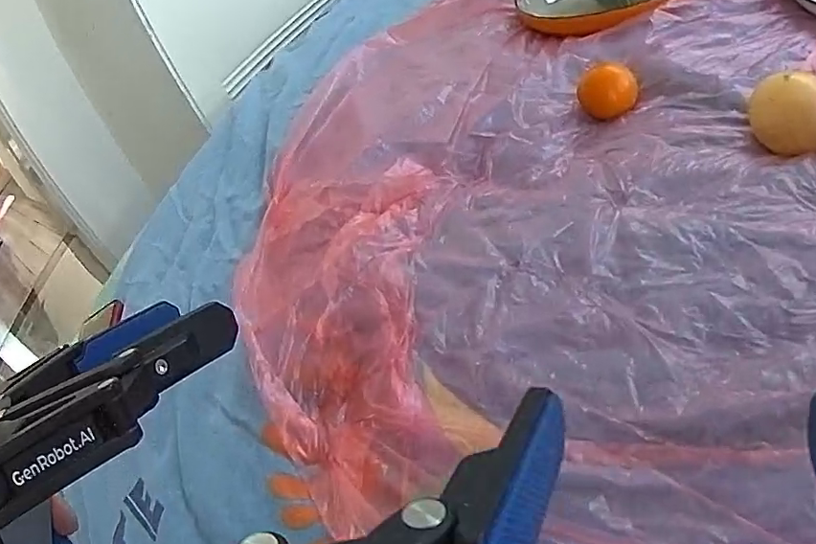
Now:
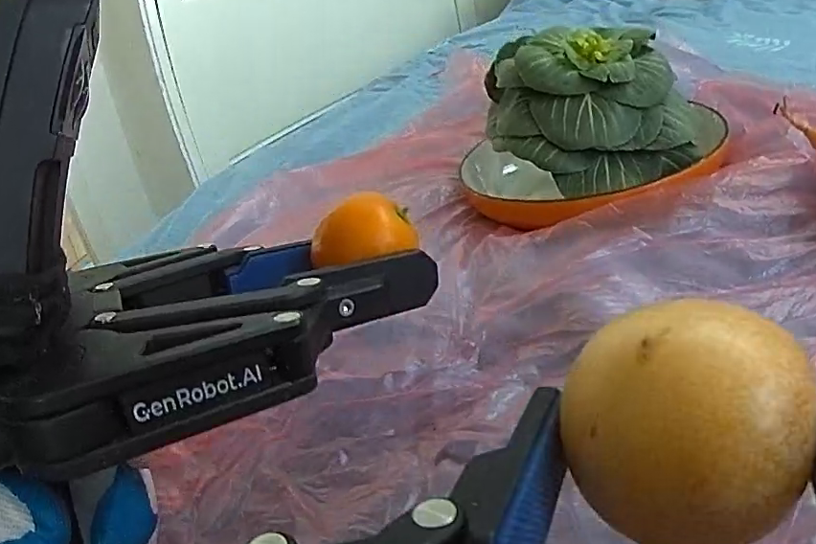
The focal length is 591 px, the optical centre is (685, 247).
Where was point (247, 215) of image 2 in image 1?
[342, 81]
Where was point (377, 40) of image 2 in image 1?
out of view
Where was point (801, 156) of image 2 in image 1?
out of view
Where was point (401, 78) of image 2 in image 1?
out of view
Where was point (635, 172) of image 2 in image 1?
out of view
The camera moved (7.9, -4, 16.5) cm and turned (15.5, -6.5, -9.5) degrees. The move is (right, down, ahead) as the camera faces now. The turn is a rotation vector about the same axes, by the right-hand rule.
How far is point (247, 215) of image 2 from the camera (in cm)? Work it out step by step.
In image 1: (342, 81)
Lens distortion: too large to triangulate
Estimated depth ≈ 33.0 cm
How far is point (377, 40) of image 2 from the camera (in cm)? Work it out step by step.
In image 1: out of view, so can't triangulate
Estimated depth ≈ 102.0 cm
